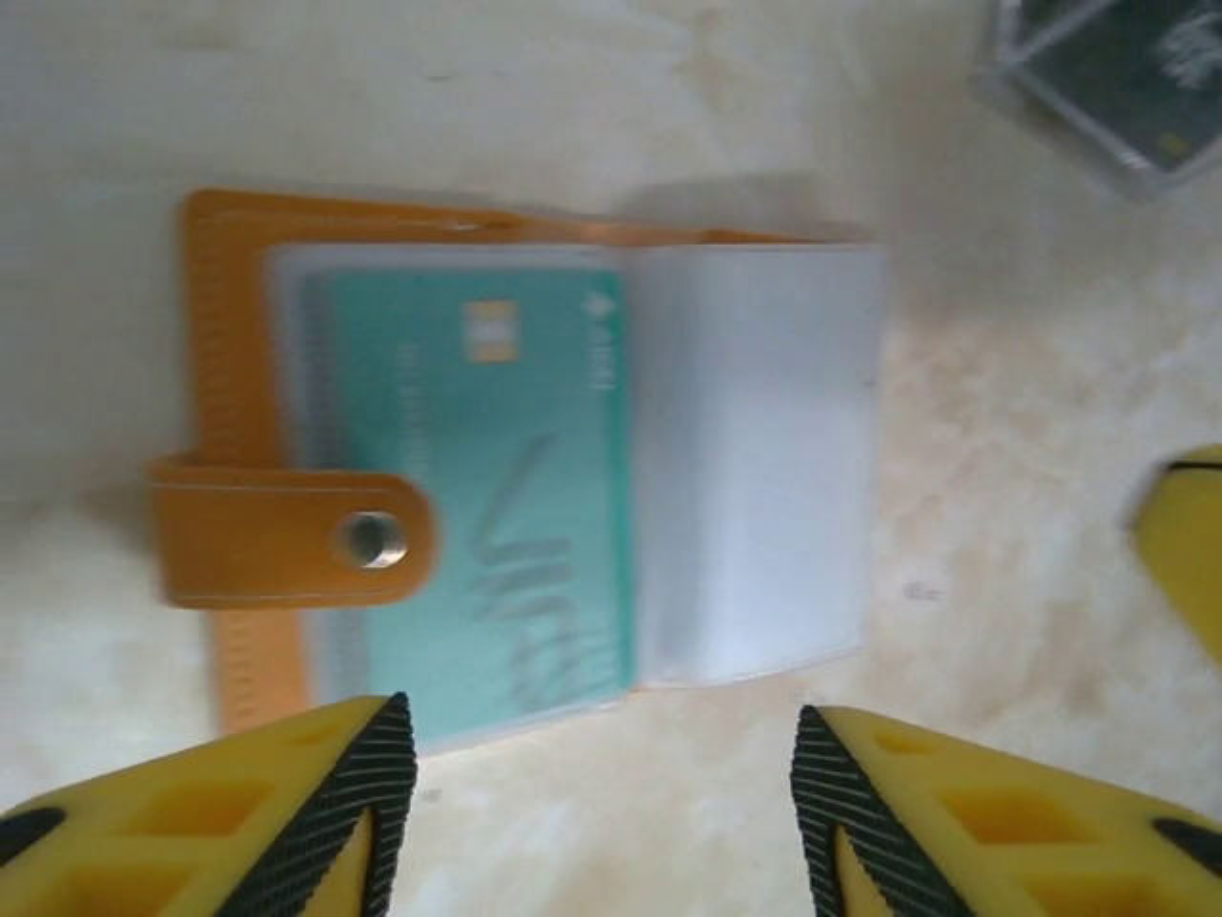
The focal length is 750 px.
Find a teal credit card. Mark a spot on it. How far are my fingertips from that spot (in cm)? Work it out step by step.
Where the fingertips would meet: at (604, 739), depth ≈ 9.4 cm
Teal credit card: at (472, 383), depth ≈ 13.8 cm
Forward = object depth - fingertip depth = 13.8 - 9.4 = 4.4 cm
Right of the fingertips ≈ -2.4 cm
Down from the fingertips ≈ -4.9 cm
Straight-line distance = √(forward² + right² + down²) = √(4.4² + (-2.4)² + (-4.9)²) = 7.0 cm
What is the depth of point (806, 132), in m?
0.183
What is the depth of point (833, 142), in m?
0.188
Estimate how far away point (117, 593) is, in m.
0.122
